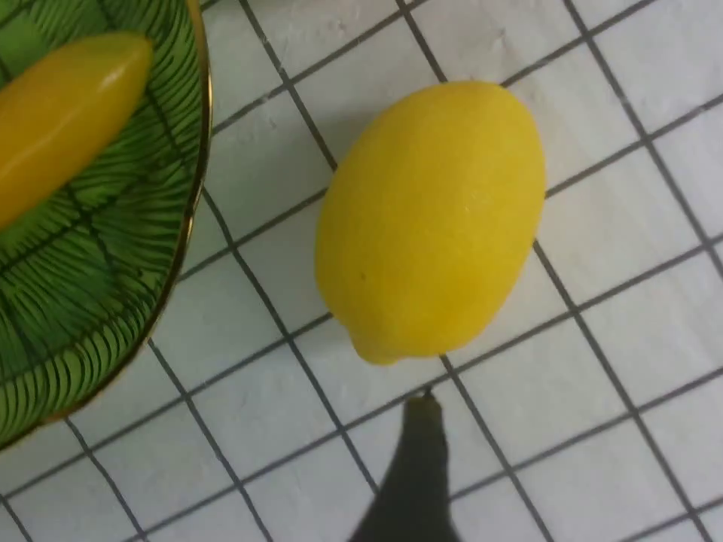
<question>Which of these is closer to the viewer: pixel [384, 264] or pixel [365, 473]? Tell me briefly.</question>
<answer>Pixel [384, 264].</answer>
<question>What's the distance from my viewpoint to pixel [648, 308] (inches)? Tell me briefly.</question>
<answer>Approximately 9.3 inches.</answer>
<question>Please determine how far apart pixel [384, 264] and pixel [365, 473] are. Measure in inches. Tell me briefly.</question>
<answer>4.2 inches or so.</answer>
